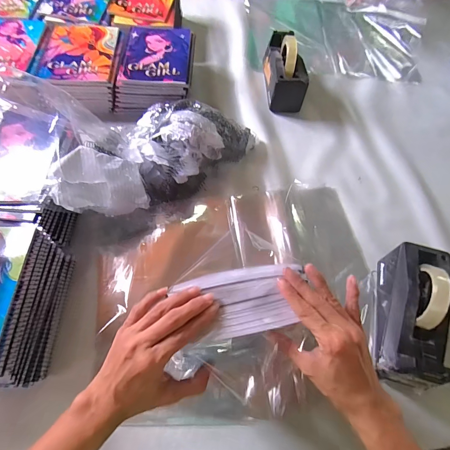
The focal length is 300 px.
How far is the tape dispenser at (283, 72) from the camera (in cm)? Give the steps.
Edges: (278, 30), (290, 113)
Physical size ~ 20.8 cm
Apparent size = sqrt((290 - 278)**2 + (113 - 30)**2) = 84 px
Depth = focal length * physical size / apparent size = 300 * 20.8 / 84 = 74.3 cm
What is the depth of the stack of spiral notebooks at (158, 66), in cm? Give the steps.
Edges: (138, 26), (138, 117)
Physical size ~ 22.2 cm
Apparent size = 117 - 26 = 91 px
Depth = focal length * physical size / apparent size = 300 * 22.2 / 91 = 73.2 cm
